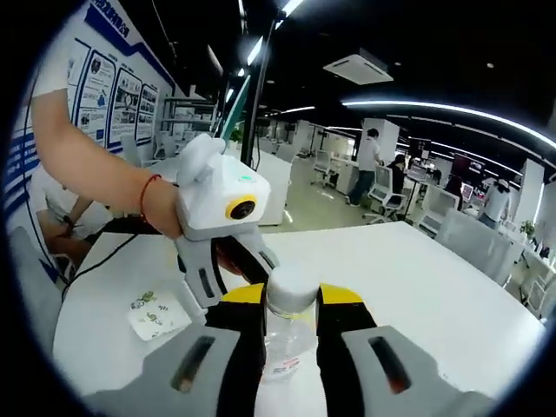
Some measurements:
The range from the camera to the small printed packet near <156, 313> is 149 mm.
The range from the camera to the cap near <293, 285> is 96 mm.
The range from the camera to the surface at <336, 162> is 4491 mm.
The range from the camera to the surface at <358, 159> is 3383 mm.
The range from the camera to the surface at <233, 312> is 73 mm.
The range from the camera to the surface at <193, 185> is 129 mm.
